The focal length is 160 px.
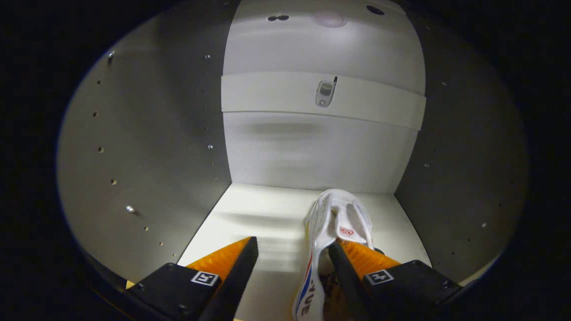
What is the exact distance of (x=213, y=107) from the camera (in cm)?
22.3

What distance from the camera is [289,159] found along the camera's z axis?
27.3cm

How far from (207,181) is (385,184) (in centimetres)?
31.5

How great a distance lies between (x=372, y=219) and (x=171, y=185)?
0.277 meters

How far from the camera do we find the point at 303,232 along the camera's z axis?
19.0 centimetres

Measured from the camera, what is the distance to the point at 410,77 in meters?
0.174

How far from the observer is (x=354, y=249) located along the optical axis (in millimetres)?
107

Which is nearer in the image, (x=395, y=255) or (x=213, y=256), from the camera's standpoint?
(x=213, y=256)

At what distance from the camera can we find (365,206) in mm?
240

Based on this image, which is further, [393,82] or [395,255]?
[393,82]

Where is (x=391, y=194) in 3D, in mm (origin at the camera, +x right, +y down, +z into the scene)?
(214, 77, 274)

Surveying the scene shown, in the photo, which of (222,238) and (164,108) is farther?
(222,238)

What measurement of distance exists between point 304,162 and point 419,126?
22.2cm

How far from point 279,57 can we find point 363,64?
0.420ft

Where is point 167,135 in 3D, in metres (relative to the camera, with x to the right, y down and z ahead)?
(-0.127, -0.033, 0.140)

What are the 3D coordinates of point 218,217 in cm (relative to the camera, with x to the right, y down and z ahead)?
(-10.0, 9.3, 21.1)

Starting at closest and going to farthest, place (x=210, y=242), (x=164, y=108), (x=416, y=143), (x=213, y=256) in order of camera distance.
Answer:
(x=213, y=256), (x=164, y=108), (x=210, y=242), (x=416, y=143)

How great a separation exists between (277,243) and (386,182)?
0.770 ft

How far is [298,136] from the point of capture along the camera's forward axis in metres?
0.253

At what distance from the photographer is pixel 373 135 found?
0.767 feet

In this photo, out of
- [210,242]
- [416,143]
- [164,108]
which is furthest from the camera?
[416,143]

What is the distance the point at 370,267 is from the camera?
7.4 centimetres

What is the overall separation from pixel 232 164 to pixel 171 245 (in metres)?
0.195
